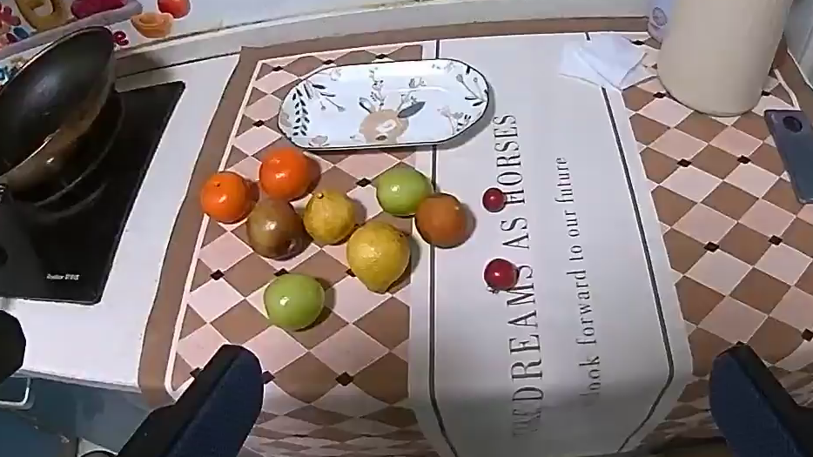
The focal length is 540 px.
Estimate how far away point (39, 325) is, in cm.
51.6
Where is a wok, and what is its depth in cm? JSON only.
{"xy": [61, 104], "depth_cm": 67.2}
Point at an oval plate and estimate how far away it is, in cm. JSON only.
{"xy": [390, 104], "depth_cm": 70.4}
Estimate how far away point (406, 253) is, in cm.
53.6
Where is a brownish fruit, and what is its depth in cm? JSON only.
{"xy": [443, 222], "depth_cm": 54.6}
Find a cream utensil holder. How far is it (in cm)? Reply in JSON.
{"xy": [729, 22], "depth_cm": 56.7}
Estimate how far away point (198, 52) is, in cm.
81.2
